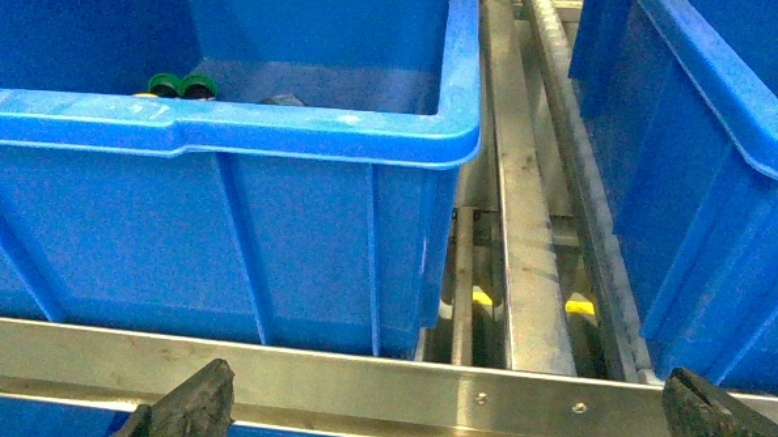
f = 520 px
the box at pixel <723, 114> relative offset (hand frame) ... right 13.5 cm, then up 1.3 cm, then forward 15.0 cm
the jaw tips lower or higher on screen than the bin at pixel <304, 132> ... lower
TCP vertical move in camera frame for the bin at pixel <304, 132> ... up
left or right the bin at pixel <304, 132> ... left
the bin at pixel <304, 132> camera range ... 20.0 cm
